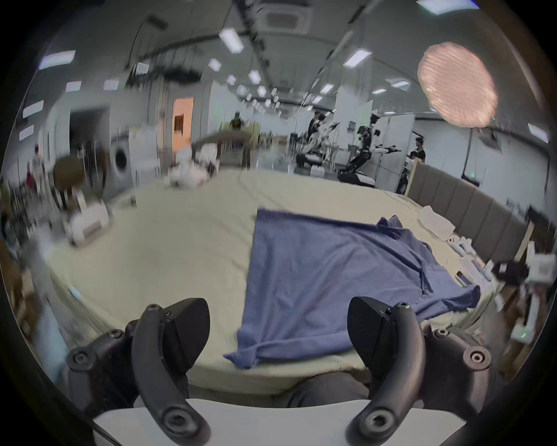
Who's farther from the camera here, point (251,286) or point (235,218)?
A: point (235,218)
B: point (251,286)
A
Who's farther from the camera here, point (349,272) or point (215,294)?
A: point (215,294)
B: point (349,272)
B
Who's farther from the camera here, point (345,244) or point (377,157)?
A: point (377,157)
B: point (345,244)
A
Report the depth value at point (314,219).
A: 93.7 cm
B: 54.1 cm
B
